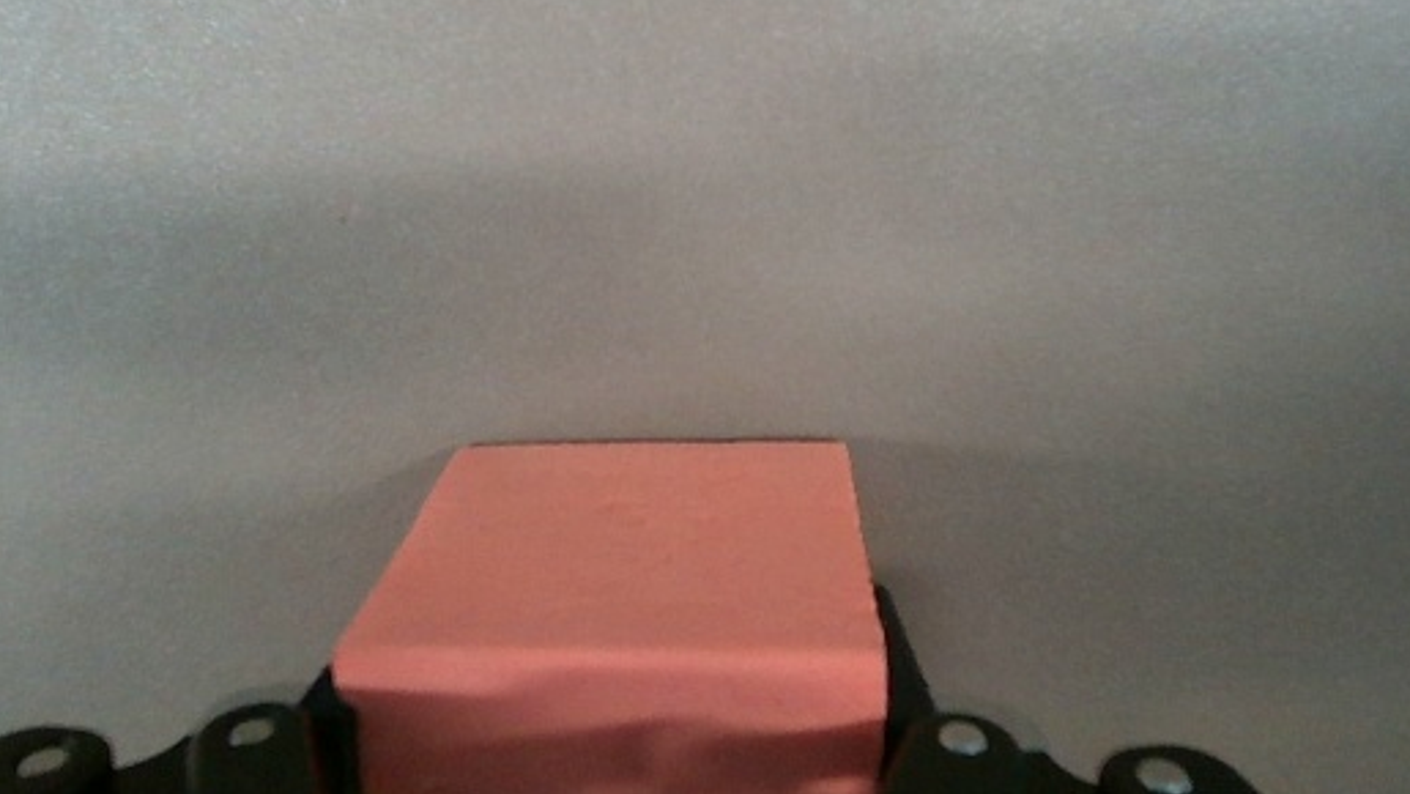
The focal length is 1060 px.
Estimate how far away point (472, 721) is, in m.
0.114
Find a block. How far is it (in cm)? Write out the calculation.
Pixel: (609, 669)
Edge pixels: (335, 674), (885, 674)
Apparent span = 885 - 335 = 550 px
Real span ≈ 6.0 cm
Distance = focal length · real span / apparent span = 1060 · 6.0 / 550 = 11.6 cm
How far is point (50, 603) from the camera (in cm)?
18.0
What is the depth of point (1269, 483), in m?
0.169
